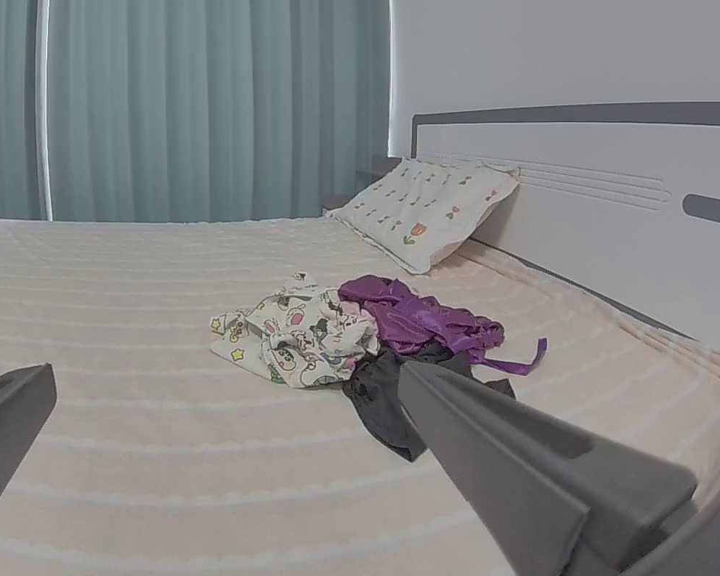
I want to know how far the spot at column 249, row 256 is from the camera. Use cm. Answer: roughly 110 centimeters
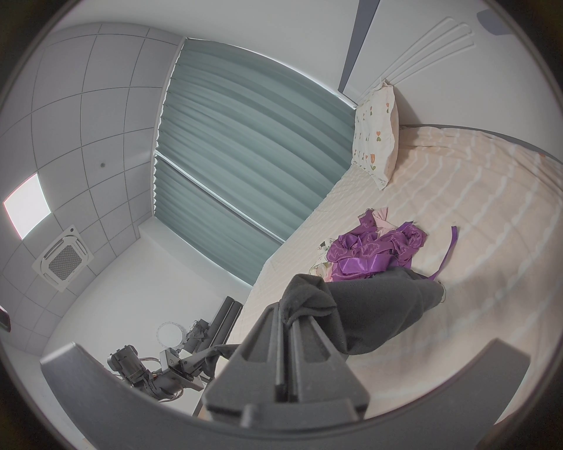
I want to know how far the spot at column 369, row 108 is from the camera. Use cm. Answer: roughly 53 centimeters
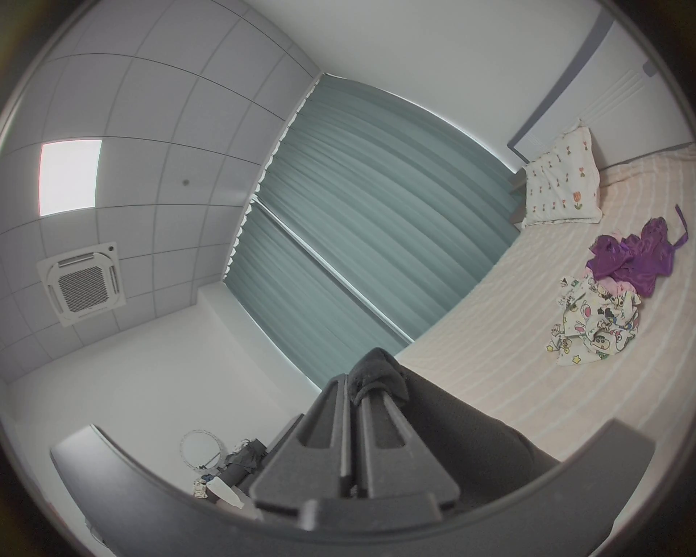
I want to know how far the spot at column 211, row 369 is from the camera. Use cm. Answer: roughly 205 centimeters
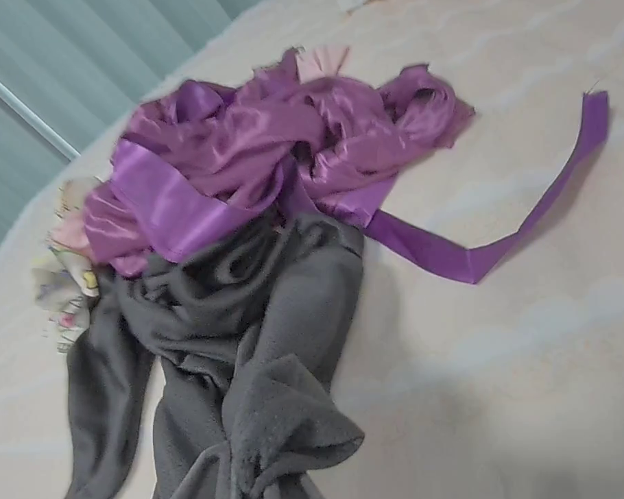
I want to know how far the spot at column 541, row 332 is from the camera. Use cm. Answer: roughly 13 centimeters
